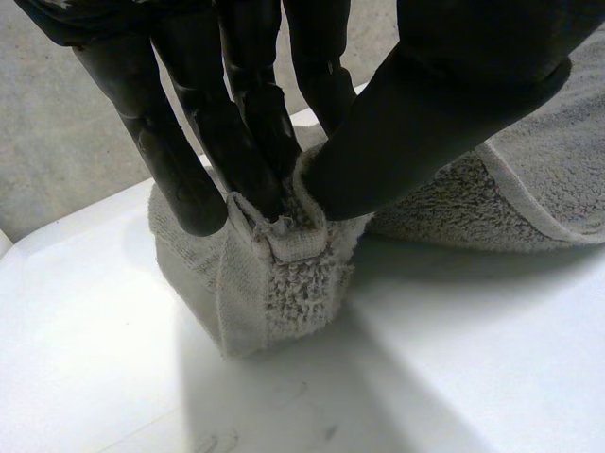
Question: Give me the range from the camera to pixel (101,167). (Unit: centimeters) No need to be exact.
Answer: 61 centimeters

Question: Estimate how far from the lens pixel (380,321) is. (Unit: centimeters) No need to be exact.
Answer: 17 centimeters

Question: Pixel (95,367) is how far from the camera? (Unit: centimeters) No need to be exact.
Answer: 22 centimeters

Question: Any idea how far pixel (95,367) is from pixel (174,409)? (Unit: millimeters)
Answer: 84 millimeters

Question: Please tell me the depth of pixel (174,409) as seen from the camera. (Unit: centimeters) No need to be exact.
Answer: 17 centimeters

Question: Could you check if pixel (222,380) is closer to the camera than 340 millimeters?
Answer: yes

